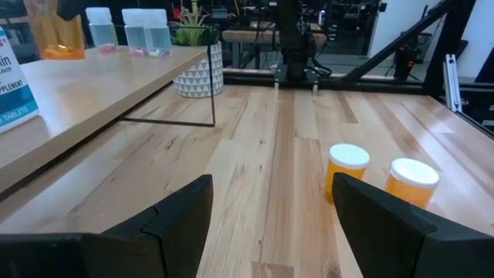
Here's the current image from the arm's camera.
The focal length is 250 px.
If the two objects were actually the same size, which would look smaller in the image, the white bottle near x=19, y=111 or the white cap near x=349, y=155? The white cap.
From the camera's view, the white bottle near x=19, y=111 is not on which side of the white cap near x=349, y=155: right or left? Right.
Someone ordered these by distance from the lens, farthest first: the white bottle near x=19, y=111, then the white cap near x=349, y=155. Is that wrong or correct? Wrong.
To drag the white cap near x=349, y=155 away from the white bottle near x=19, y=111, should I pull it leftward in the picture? No.
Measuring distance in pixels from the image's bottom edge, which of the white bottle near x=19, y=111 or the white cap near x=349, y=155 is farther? The white bottle.
